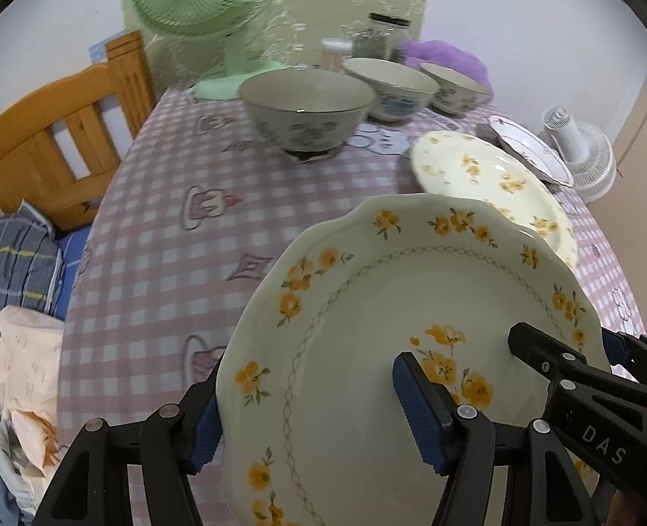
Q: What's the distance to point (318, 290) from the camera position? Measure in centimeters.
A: 11.7 centimeters
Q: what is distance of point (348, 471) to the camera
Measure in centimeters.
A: 9.2 centimeters
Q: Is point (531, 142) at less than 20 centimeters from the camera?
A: No
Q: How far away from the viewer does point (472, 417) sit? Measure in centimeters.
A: 6.6 centimeters
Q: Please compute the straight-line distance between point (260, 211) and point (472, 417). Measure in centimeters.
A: 20.2 centimeters
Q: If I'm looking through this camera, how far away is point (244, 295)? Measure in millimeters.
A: 177 millimeters
